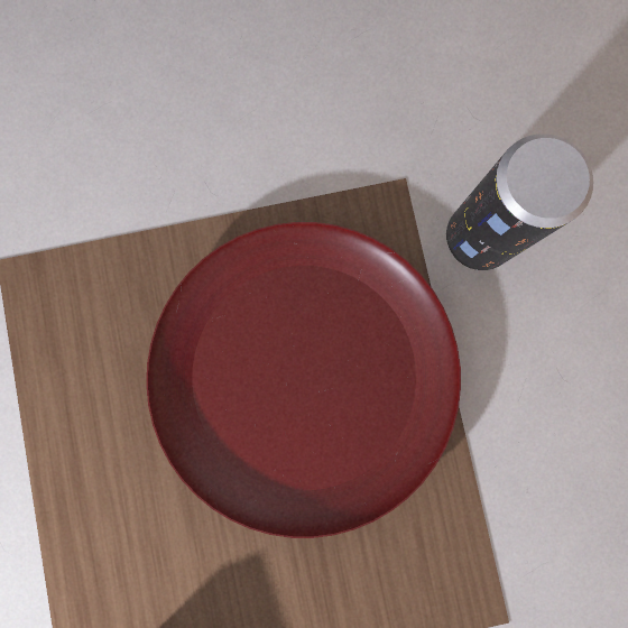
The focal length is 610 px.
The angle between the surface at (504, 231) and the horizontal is 90 deg.
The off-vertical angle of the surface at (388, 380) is 90 deg.
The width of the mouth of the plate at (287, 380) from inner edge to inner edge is 218 mm.
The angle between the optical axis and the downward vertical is 7 deg.
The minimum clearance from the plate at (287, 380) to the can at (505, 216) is 33 mm.
